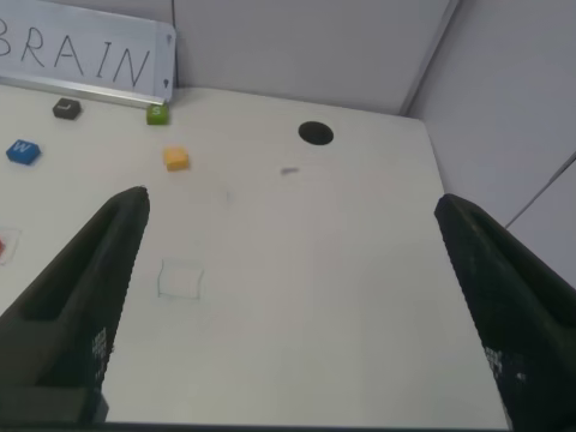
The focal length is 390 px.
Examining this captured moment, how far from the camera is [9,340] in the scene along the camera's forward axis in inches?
2.71

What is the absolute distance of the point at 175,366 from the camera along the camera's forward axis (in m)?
0.388

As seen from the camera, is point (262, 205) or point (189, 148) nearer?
point (262, 205)

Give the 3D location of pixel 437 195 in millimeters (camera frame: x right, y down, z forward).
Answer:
(224, -32, 603)

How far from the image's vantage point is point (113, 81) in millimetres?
606

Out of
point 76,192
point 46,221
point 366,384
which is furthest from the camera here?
point 76,192

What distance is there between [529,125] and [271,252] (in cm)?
33.7

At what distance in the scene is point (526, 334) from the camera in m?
0.089

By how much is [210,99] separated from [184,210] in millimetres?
247

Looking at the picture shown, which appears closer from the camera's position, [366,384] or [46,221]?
[366,384]

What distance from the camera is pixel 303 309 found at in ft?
1.482

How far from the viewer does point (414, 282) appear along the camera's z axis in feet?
1.636

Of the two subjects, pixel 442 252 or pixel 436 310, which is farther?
pixel 442 252

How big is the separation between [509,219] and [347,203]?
0.657 ft

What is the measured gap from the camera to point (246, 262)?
1.569 ft

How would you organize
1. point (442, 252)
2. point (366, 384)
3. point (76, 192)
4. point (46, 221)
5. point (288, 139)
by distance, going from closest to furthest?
point (366, 384) < point (46, 221) < point (76, 192) < point (442, 252) < point (288, 139)

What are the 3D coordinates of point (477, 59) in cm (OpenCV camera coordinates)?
(26.8, -22.3, 57.3)

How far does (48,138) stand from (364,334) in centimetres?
51.4

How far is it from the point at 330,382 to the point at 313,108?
0.460 metres

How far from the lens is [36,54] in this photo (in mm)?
589

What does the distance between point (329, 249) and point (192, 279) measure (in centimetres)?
17.8

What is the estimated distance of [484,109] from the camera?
0.551m

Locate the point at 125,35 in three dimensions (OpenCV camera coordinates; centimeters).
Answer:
(-24.9, -27.7, 58.1)
